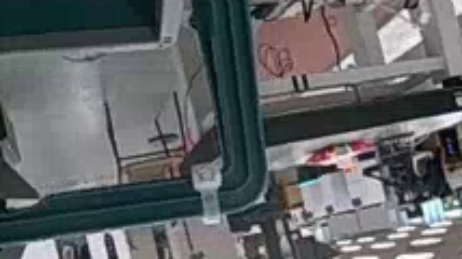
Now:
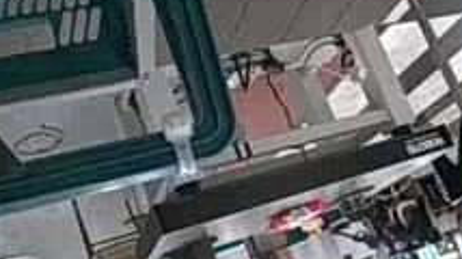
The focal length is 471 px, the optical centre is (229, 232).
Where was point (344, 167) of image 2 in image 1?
[392, 111]
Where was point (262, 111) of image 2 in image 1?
[312, 43]
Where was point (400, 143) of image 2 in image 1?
[450, 94]
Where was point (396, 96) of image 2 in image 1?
[454, 45]
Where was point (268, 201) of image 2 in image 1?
[319, 136]
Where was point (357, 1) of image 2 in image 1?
out of view
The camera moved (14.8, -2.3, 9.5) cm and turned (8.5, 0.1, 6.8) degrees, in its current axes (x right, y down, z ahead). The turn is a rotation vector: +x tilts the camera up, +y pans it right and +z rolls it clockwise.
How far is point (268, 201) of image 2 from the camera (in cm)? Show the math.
Same point in image 1: (319, 136)
Lens distortion: small
With the camera's turn undone = (319, 136) rotated by (-8.5, -0.1, -6.8) degrees = (309, 197)
Shift in x = 309 - 268 = 41 px
Pixels from centre = 309 - 229 = 80 px
Depth = (focal length * move right - pixels from centre * move ahead) / shift = (471 * 14.8 - 80 * 9.5) / 41 = (6970.8 - 760) / 41 = 6210.8 / 41 = 151.5 cm
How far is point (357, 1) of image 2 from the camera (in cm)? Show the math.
Same point in image 1: out of view, so can't triangulate
Estimated depth ≈ 62.7 cm
